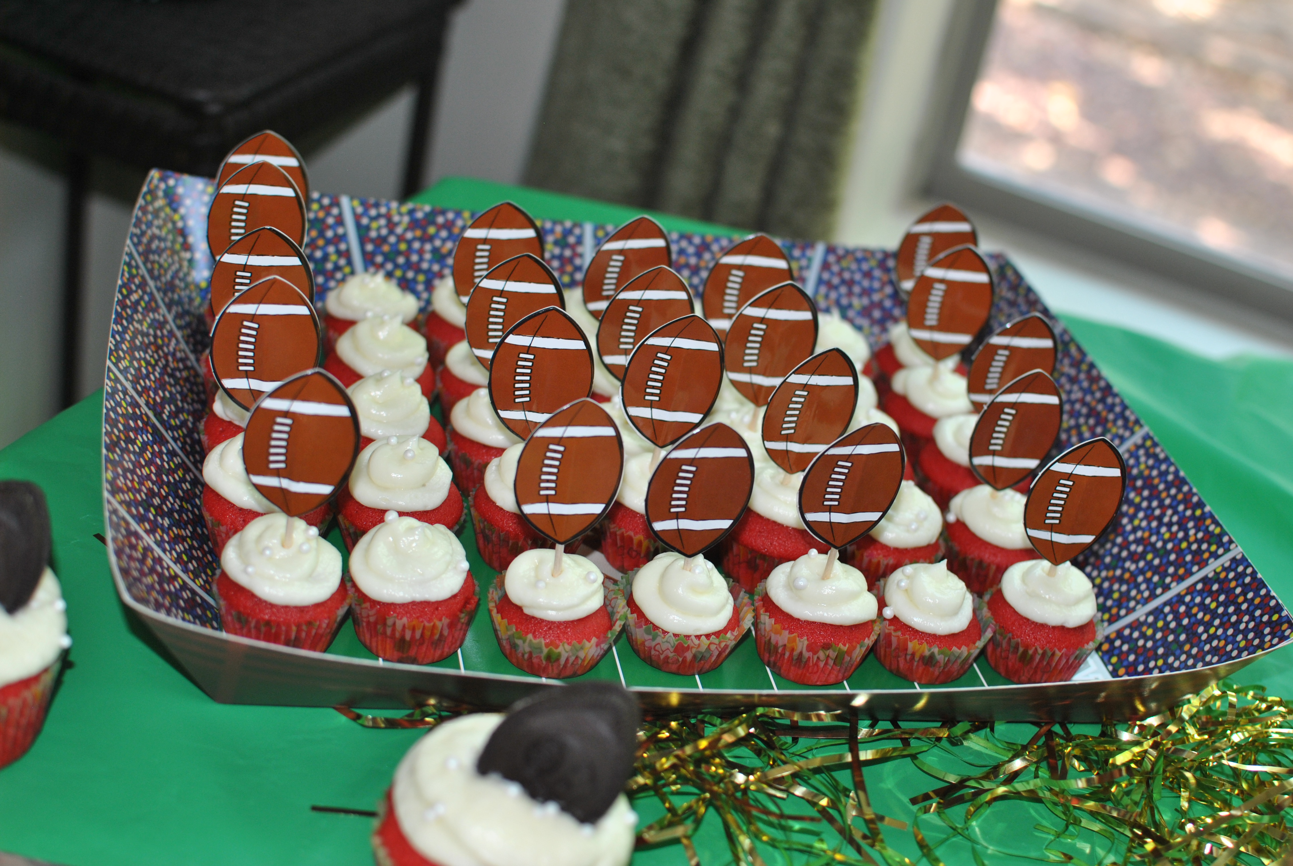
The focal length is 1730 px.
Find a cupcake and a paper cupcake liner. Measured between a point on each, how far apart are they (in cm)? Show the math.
Cupcake: pixel (410, 590), depth ≈ 60.7 cm
Paper cupcake liner: pixel (550, 651), depth ≈ 61.1 cm
Offset in the image plane ≈ 5.3 cm
Depth offset = 61.1 - 60.7 = 0.4 cm
Straight-line distance = √(offset in the image plane² + depth offset²) = √(5.3² + 0.4²) = 5.3 cm
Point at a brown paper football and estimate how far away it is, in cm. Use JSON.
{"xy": [569, 471], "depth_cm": 60.1}
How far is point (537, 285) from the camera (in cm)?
70.2
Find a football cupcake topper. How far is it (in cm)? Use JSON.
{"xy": [302, 442], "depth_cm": 57.7}
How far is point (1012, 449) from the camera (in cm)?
69.2
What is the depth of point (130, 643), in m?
0.581
